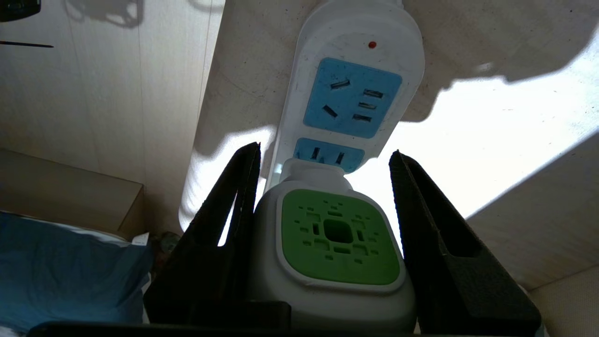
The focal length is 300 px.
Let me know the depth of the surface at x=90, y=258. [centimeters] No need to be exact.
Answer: 110 cm
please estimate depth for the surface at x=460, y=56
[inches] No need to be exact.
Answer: 6 in
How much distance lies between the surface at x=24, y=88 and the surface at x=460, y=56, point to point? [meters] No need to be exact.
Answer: 1.49 m
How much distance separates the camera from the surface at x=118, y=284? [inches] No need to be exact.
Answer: 42 in
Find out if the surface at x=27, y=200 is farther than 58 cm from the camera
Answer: Yes
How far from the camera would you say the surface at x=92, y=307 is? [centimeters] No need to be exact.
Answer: 102 cm
